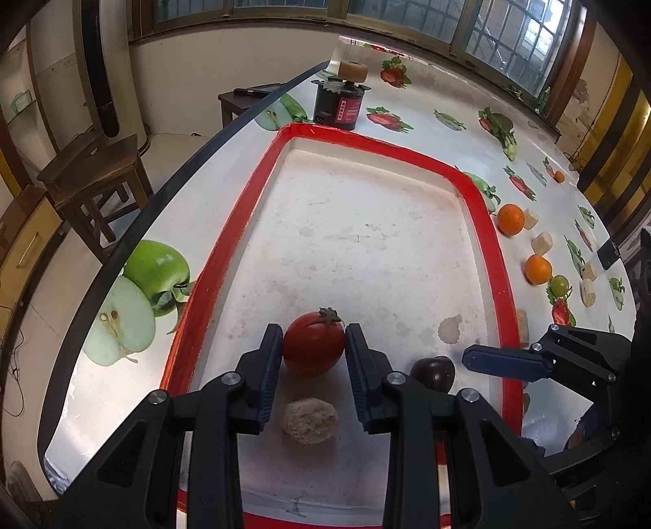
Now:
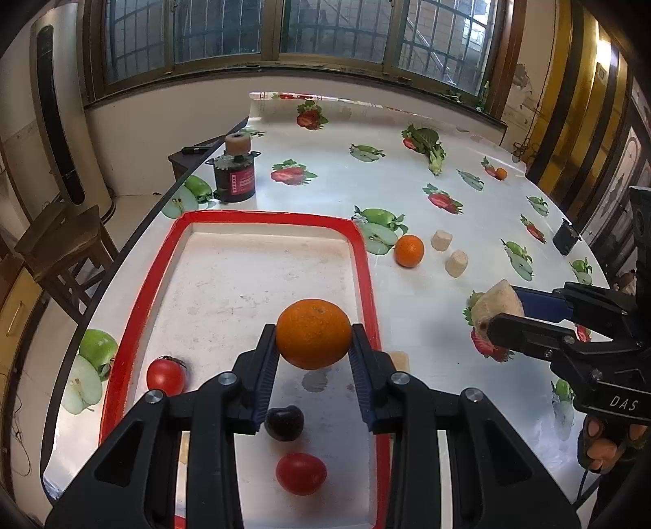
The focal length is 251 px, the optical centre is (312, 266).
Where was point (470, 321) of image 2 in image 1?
[551, 300]
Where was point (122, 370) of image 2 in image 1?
[204, 300]
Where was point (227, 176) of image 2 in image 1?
[336, 100]
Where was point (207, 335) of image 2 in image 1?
[329, 263]
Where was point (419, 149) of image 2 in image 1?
[493, 132]
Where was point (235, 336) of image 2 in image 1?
[365, 269]
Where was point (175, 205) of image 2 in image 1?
[270, 118]
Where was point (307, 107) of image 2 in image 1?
[393, 64]
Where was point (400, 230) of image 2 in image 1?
[494, 199]
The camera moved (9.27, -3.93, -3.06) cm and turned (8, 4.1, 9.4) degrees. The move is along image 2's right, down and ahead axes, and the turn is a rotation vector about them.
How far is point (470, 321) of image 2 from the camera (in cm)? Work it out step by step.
Same point in image 1: (551, 300)
Lens distortion: too large to triangulate
Depth ≈ 23.6 cm
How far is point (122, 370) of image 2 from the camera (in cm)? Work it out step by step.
Same point in image 1: (204, 300)
Lens distortion: too large to triangulate
Depth ≈ 14.6 cm
